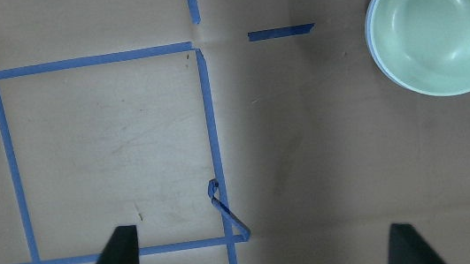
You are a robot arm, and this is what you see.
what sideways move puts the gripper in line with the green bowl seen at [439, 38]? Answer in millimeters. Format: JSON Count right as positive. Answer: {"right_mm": 211}
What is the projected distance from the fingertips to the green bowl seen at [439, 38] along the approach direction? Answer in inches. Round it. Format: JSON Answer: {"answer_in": 12}
